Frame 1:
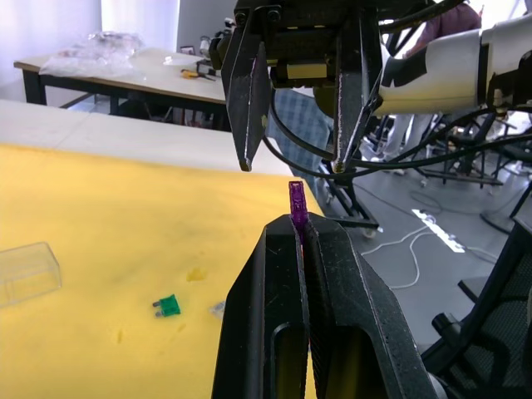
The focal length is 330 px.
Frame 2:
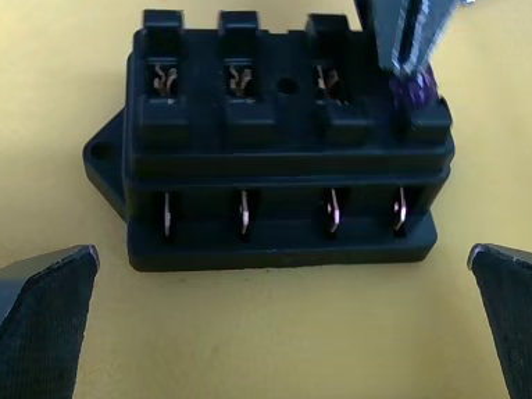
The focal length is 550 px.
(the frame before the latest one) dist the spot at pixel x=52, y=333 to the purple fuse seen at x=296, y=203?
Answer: Somewhere around 226 mm.
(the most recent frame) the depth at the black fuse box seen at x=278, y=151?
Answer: Somewhere near 102 mm.
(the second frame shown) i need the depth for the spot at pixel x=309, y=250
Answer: Its depth is about 112 mm.
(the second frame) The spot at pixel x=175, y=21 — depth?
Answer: The depth is 105 mm.
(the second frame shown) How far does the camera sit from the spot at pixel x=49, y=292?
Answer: Looks like 77 mm.
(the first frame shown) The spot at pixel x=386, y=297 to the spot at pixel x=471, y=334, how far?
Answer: Best guess: 685 mm.
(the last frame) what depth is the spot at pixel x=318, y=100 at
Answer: Estimated at 107 mm.
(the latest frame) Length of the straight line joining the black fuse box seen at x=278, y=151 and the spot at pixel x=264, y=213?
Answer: My estimate is 16 mm.
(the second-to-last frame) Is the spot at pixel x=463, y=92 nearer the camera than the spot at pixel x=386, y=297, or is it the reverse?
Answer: That's the spot at pixel x=386, y=297.
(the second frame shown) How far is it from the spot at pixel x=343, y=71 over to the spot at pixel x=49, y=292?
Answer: Roughly 70 mm in a straight line.
